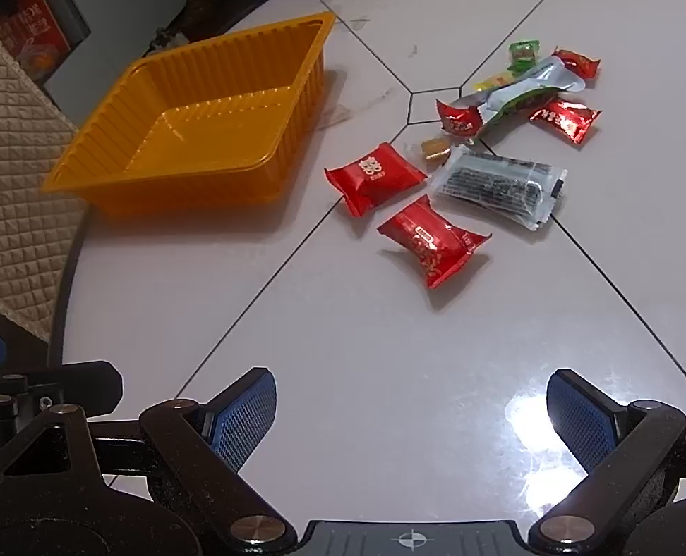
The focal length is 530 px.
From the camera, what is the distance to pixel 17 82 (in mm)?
882

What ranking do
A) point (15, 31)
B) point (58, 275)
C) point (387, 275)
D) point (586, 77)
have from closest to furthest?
point (387, 275) < point (586, 77) < point (58, 275) < point (15, 31)

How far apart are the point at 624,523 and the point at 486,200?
30.0 cm

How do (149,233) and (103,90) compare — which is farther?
(103,90)

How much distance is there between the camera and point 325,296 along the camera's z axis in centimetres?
36.3

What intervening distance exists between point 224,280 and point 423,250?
0.17 meters

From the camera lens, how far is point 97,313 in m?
0.43

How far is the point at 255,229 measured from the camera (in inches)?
16.66

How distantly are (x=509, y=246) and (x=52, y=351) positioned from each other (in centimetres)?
39.9

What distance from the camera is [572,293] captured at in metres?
0.30

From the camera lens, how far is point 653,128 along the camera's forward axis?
0.35m

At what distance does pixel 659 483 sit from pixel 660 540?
0.077ft

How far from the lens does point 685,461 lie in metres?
0.07

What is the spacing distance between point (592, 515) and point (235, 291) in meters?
0.35

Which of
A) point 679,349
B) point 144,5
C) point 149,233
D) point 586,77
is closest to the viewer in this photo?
point 679,349

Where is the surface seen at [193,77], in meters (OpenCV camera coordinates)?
(-0.174, -0.222, 0.551)

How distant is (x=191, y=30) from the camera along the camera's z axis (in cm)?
260.0

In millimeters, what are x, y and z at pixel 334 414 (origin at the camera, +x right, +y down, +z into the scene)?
(-6, 82, 311)

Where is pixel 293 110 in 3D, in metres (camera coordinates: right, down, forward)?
(-0.040, -0.127, 0.389)

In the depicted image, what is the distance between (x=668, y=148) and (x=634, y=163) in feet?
0.11

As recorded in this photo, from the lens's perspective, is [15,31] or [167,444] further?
[15,31]

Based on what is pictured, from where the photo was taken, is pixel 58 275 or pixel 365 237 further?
pixel 58 275

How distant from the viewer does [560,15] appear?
471 mm
